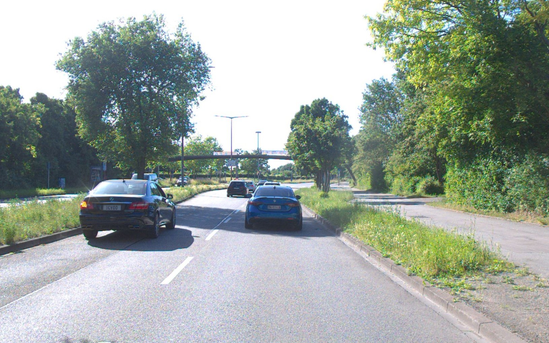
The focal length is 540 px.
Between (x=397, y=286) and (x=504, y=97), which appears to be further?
(x=504, y=97)

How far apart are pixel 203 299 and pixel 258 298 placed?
0.76 m

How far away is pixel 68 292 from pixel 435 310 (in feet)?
16.1

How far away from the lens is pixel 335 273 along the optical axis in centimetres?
934

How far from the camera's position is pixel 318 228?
18.8 meters

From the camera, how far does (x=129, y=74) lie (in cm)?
2828

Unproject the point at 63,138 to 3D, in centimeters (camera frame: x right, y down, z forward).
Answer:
(-2678, -397, 6927)

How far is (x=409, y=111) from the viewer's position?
53.1 m

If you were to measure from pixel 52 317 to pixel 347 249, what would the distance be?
26.0ft

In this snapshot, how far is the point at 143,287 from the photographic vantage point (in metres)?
7.88

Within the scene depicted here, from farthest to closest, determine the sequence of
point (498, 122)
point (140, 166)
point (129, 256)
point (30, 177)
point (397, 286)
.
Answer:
point (30, 177), point (140, 166), point (498, 122), point (129, 256), point (397, 286)

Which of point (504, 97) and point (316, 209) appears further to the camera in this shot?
point (316, 209)

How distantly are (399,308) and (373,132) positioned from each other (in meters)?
61.2

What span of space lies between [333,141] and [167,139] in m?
12.0

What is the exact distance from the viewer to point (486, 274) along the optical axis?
8373mm

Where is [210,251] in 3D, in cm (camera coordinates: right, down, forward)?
(-140, 168, 1195)

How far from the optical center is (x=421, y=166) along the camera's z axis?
52.5 metres

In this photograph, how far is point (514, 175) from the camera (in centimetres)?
1958

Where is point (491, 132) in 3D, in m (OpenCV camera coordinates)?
(7.92, -1.36, 19.71)

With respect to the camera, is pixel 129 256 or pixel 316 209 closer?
pixel 129 256

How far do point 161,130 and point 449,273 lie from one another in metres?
22.9

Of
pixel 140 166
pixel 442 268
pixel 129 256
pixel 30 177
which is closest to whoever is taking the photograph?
pixel 442 268

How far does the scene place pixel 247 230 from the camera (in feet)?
56.3
